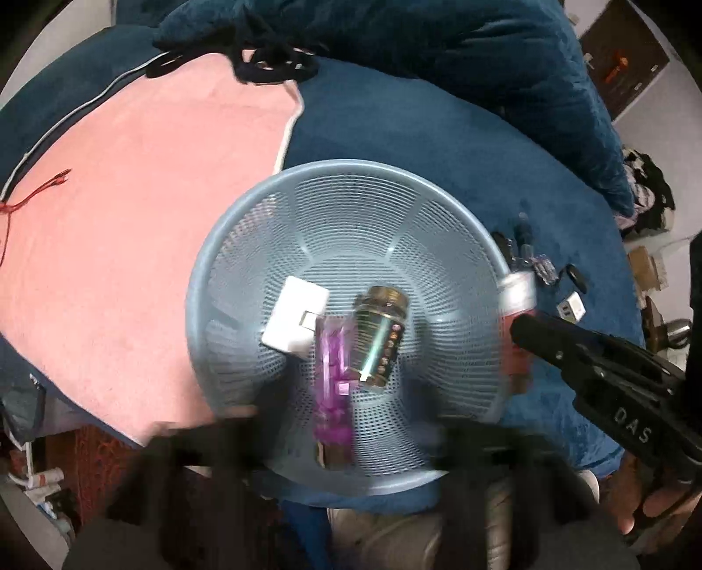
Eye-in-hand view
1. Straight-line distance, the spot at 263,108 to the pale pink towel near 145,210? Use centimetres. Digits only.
23.4
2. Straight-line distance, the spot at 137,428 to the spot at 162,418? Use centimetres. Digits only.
3.3
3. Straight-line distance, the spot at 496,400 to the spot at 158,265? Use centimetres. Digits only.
32.3
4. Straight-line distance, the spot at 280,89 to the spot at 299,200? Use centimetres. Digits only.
31.7
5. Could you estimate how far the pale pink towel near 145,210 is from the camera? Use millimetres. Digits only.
226
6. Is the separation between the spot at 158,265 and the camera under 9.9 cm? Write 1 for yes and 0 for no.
0
